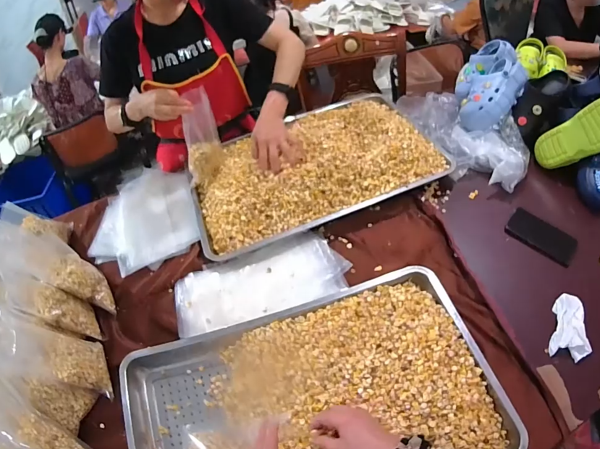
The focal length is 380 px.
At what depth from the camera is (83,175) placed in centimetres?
222.1

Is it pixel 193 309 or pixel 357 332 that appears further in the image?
pixel 193 309

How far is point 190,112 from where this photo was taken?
2.366 ft

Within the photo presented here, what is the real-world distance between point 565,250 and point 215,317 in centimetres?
72.6

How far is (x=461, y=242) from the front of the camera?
2.356 feet

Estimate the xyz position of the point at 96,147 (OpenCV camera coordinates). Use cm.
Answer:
(-116.2, -42.0, 191.1)

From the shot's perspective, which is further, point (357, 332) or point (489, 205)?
point (489, 205)

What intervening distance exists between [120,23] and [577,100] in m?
1.254

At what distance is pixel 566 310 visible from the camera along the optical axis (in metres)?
0.568

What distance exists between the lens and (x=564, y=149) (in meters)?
0.762

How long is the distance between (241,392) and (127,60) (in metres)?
0.768

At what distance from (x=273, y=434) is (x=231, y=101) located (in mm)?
771

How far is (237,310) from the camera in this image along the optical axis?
68.7 centimetres

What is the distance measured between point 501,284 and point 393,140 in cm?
40.7

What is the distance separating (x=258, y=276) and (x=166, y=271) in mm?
215

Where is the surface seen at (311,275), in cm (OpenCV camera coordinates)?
(2.1, 9.7, 72.2)

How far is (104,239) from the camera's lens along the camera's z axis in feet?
2.890

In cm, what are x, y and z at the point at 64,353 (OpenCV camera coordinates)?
(-44.1, 24.3, 58.1)

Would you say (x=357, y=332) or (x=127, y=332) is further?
(x=127, y=332)

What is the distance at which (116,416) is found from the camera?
0.590 meters

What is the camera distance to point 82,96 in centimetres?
167.0
